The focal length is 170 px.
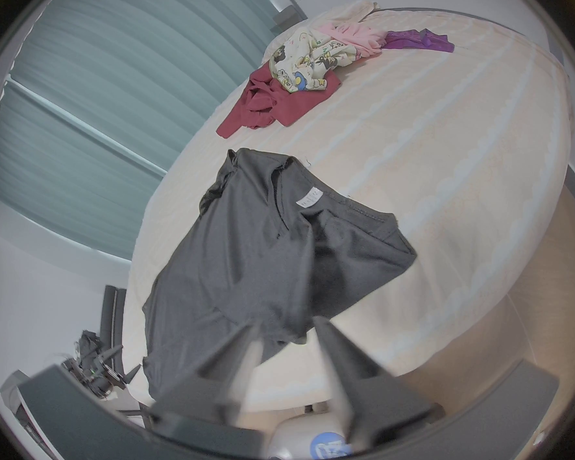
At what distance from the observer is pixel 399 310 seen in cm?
11.3

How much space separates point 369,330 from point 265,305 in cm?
9.7

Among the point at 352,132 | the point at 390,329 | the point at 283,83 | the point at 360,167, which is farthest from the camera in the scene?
the point at 283,83

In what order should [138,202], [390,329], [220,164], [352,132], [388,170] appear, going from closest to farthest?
[390,329] → [388,170] → [352,132] → [220,164] → [138,202]

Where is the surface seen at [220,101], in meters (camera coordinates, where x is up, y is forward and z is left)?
(1.122, 1.187, 0.576)

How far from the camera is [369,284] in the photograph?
13.2 centimetres

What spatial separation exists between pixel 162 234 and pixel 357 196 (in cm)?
68.7

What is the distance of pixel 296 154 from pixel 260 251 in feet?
0.53

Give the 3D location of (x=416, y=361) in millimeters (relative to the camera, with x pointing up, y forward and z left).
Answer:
(-102, 91, -102)

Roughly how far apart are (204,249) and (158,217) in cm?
66.0

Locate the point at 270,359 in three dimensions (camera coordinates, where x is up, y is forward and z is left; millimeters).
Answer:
(-142, 155, 18)

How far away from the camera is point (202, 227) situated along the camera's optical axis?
33.2 centimetres

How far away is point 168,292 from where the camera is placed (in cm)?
33.9

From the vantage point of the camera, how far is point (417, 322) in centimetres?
10.3

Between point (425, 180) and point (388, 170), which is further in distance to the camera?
point (388, 170)

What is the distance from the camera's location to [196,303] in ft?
0.84

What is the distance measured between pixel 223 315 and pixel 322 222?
0.18 m

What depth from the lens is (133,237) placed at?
1.71 metres

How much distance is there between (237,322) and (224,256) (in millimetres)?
109

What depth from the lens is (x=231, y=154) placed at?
35.0cm

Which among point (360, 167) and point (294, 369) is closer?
point (294, 369)

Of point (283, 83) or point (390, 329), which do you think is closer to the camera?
point (390, 329)

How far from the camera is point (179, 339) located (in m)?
0.25
